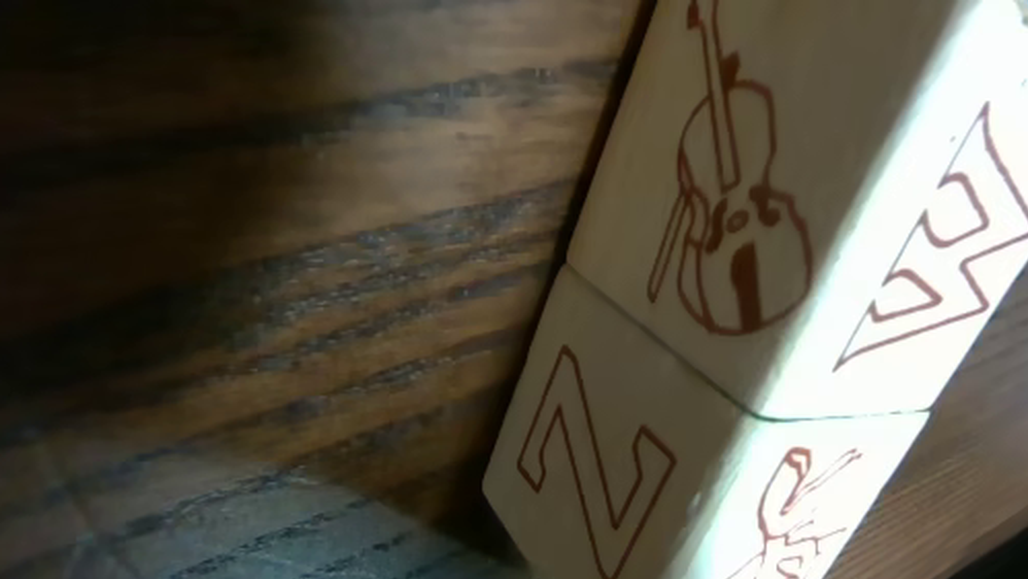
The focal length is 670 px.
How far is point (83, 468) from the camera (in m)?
0.054
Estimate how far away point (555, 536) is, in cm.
7.1
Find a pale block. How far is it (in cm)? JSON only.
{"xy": [680, 505], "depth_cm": 5.9}
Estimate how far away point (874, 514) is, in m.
0.166
